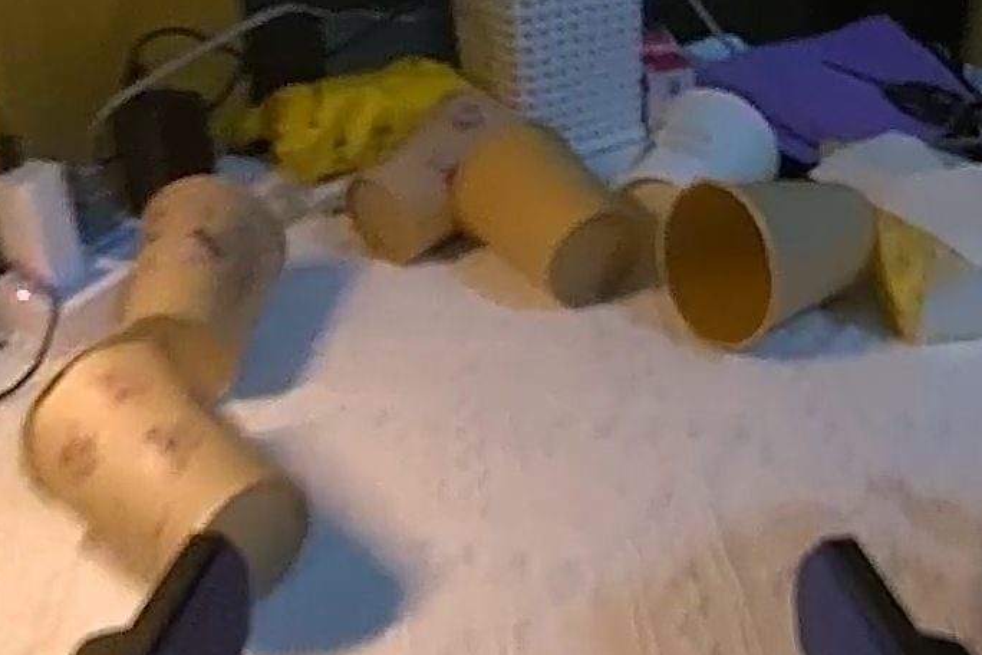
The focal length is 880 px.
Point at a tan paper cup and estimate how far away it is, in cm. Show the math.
Location: (741, 269)
Endpoints: (659, 267), (869, 262)
Apparent span = sqrt((869 - 659)^2 + (267 - 262)^2) = 210 px
Physical span ≈ 9.7 cm
Depth = focal length * physical span / apparent span = 880 * 9.7 / 210 = 40.6 cm
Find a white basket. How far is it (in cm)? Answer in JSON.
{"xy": [559, 55], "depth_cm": 51.7}
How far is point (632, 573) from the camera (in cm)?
27.7
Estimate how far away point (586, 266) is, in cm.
40.2
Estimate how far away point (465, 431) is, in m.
0.34
